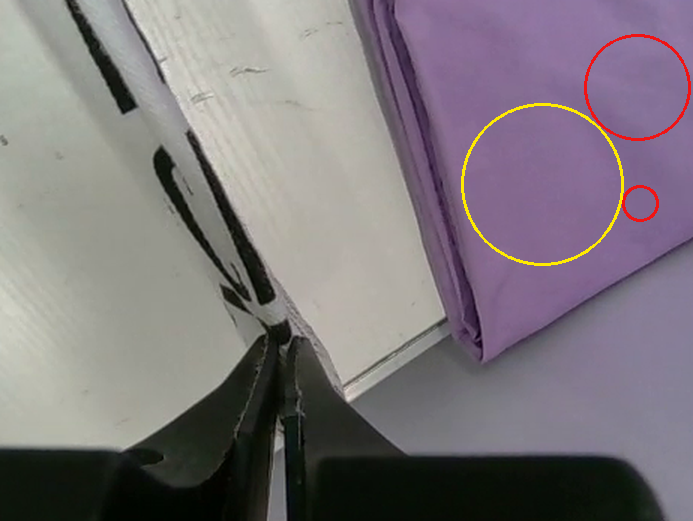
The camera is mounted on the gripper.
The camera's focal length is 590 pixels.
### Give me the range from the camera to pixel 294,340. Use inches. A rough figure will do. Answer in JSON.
{"value_in": 5}

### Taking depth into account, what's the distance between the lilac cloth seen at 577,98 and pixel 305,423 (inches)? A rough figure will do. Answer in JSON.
{"value_in": 10}

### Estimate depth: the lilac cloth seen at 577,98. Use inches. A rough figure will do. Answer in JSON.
{"value_in": 12}

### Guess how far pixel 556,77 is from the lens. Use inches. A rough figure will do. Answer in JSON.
{"value_in": 11}

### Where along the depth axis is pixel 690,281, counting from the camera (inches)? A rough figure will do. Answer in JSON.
{"value_in": 14}

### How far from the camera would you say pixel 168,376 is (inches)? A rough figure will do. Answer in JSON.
{"value_in": 11}

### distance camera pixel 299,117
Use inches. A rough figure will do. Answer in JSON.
{"value_in": 11}

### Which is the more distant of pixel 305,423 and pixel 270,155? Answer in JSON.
{"value": "pixel 270,155"}

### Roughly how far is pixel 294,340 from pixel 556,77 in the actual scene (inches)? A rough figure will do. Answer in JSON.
{"value_in": 8}

